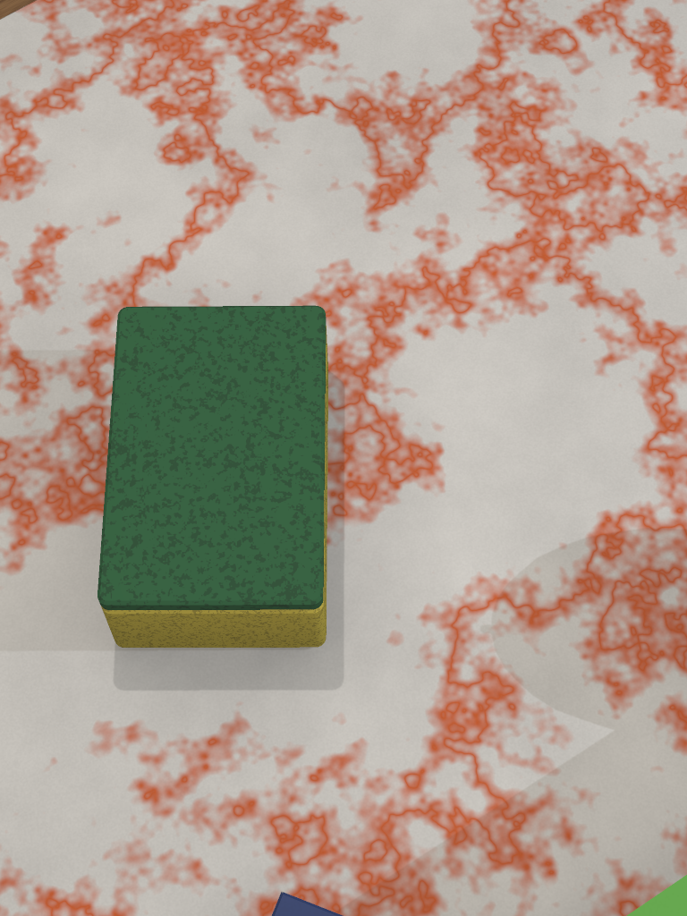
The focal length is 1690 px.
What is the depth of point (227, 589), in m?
0.494
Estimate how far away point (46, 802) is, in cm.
50.7
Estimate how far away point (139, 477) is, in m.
0.511
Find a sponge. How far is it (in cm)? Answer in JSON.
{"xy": [217, 479], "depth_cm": 51.0}
